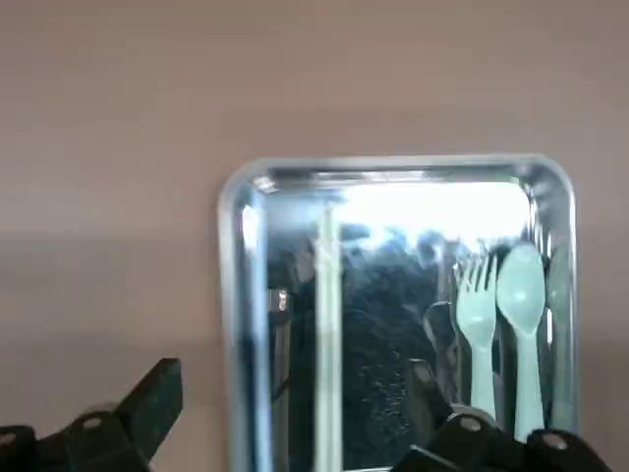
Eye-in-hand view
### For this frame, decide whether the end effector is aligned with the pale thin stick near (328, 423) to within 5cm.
No

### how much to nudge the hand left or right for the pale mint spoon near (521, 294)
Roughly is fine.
My estimate is 13cm right.

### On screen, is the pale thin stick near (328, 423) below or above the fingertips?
In the image, the pale thin stick near (328, 423) is below the fingertips.

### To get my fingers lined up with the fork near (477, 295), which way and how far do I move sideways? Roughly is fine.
Just about 11cm right.

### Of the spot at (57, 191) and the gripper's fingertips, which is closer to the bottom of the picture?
The gripper's fingertips are closer to the bottom edge than the spot at (57, 191).

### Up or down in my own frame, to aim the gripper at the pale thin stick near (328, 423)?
Go down.

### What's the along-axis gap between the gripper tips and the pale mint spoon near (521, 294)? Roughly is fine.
Close to 8cm.

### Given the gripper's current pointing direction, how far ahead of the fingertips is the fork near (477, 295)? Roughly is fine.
Approximately 8cm.

